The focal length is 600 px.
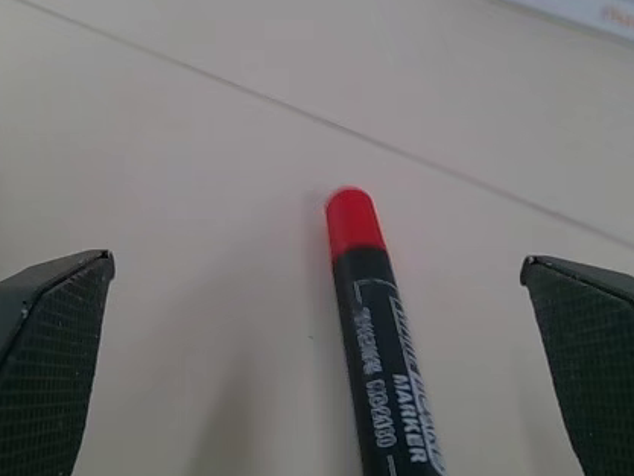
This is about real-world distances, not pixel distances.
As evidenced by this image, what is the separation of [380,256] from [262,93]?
0.12m

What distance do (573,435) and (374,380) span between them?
66mm

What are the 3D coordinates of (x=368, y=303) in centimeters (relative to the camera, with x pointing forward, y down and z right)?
(16.6, 1.8, 1.4)

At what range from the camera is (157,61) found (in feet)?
0.87

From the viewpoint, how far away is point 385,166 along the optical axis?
24.4 centimetres

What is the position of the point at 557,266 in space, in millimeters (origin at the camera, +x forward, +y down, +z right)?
(97, 4, 37)

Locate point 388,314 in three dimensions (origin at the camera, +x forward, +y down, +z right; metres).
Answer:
(0.165, 0.020, 0.019)

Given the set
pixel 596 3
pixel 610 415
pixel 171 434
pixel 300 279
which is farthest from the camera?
pixel 596 3

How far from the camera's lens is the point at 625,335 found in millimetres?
77

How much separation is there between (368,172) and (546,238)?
7.0cm

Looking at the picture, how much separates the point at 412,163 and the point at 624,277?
166mm

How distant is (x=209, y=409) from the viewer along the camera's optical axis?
0.470 feet

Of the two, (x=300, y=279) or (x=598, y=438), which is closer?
(x=598, y=438)

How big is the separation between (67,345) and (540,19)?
0.43 metres

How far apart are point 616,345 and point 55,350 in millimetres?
70

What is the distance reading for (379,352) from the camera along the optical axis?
15.5 centimetres

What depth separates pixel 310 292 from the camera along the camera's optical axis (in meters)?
0.18

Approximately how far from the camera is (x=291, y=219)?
0.673 feet

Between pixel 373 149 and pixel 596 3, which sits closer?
pixel 373 149

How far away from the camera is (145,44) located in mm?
275

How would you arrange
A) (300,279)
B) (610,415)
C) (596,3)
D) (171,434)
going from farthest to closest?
(596,3), (300,279), (171,434), (610,415)

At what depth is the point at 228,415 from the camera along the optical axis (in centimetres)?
14.4
